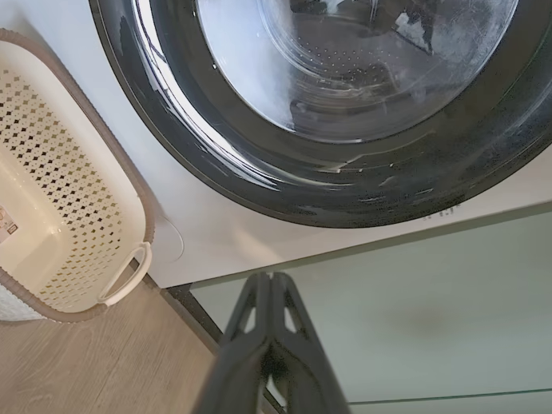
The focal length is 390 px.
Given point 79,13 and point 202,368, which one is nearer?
point 79,13

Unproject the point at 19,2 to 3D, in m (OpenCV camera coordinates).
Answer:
(-0.283, -0.226, 0.428)

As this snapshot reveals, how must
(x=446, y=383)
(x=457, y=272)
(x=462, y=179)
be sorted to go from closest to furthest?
(x=462, y=179) < (x=457, y=272) < (x=446, y=383)

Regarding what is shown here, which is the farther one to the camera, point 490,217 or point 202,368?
point 202,368

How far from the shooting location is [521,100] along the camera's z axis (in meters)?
0.366

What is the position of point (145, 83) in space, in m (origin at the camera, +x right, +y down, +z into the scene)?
(-0.140, -0.132, 0.423)

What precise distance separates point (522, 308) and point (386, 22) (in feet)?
1.420

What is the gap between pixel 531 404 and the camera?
684mm

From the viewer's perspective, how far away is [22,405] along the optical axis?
447 millimetres

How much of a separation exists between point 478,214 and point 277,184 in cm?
24.1

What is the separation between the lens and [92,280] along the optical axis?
482 millimetres

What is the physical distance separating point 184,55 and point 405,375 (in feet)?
2.115

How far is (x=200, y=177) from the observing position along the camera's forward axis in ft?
1.515

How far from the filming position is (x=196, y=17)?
16.39 inches

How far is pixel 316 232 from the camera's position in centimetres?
53.1

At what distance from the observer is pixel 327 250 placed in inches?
21.57

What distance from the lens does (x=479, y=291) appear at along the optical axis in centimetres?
54.1

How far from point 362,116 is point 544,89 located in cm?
17.0

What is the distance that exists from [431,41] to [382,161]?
12.5cm

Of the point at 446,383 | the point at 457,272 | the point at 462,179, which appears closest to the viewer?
the point at 462,179

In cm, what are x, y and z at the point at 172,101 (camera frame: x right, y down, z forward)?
(-11.3, -11.6, 43.4)

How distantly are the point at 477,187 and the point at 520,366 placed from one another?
40.5cm

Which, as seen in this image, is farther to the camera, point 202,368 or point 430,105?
point 202,368
